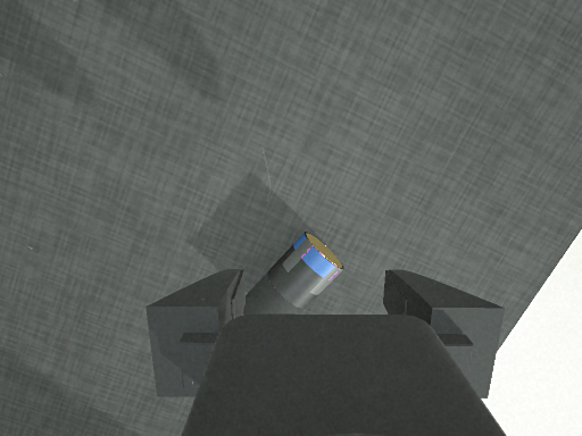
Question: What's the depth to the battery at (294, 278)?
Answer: Approx. 19.3 centimeters.

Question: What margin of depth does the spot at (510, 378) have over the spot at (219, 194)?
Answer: Approx. 79.3 centimeters.

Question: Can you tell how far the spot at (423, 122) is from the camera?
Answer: Approx. 20.4 centimeters.

